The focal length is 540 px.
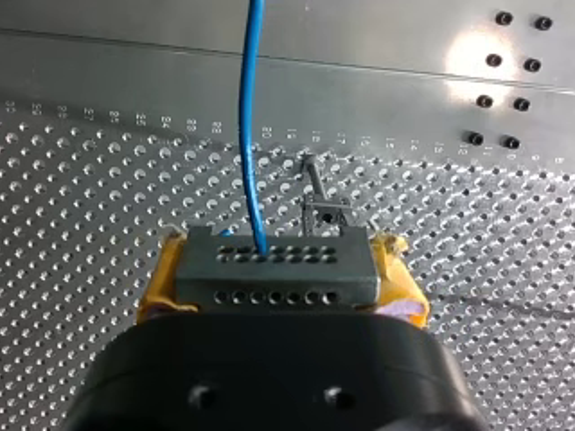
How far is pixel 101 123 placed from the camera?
0.45 metres

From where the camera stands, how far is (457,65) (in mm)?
444

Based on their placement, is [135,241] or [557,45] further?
[135,241]

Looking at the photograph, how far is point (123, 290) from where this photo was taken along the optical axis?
20.42 inches

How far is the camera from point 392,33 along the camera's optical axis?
0.43 m

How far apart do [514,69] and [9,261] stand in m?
0.47

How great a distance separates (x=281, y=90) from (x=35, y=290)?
30.1 centimetres

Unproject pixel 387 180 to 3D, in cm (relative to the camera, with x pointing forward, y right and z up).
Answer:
(47.3, 8.7, 3.0)

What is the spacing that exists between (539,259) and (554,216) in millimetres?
45

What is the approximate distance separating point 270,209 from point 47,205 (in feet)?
0.64

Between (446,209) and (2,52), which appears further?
(446,209)

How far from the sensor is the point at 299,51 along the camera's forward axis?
43.2cm

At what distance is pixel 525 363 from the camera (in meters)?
0.56

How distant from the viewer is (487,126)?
0.46 meters

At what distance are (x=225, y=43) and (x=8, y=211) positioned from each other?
9.54 inches

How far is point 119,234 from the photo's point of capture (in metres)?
0.49

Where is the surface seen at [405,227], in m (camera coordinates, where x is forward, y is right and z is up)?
(0.496, 0.108, -0.011)

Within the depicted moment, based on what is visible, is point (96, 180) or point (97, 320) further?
point (97, 320)

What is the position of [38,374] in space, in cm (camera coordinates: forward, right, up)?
(55.1, -25.6, -16.4)

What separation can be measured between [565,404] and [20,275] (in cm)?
57.3

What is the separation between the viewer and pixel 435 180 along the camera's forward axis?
0.48 meters
